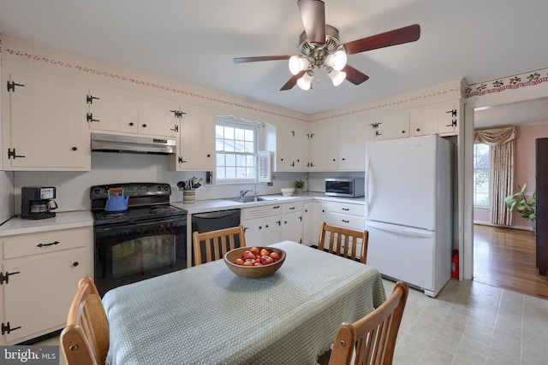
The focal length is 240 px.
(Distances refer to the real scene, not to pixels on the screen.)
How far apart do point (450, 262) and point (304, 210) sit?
1.94 metres

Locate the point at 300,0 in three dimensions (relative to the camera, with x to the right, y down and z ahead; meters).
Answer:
(0.13, -0.88, 1.16)

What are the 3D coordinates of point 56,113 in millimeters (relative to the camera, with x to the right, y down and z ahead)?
(-1863, -593, 2057)

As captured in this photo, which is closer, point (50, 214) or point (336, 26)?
point (336, 26)

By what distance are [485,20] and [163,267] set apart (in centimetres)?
324

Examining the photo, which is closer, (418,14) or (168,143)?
(418,14)

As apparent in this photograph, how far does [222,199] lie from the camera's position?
3.46 meters

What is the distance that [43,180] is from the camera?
2250mm

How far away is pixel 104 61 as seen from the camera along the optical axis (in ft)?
7.47

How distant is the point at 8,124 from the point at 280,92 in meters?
2.60

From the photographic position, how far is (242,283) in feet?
4.02

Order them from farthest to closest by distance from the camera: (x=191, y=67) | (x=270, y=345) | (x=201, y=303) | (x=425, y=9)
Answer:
(x=191, y=67) → (x=425, y=9) → (x=201, y=303) → (x=270, y=345)

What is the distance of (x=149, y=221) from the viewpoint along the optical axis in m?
2.21

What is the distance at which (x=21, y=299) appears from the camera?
1.75 m

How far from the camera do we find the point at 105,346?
3.33 feet

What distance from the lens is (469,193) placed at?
287 centimetres

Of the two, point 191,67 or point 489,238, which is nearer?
point 191,67

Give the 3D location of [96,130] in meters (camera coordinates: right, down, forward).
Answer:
(-1.67, -0.49, 2.26)

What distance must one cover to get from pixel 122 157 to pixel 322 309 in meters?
2.61

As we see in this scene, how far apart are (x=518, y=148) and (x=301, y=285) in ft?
21.6

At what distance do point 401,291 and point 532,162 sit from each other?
6.52 m

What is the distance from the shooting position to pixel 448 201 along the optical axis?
279 cm

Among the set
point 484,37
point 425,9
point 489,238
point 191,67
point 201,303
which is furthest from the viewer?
point 489,238
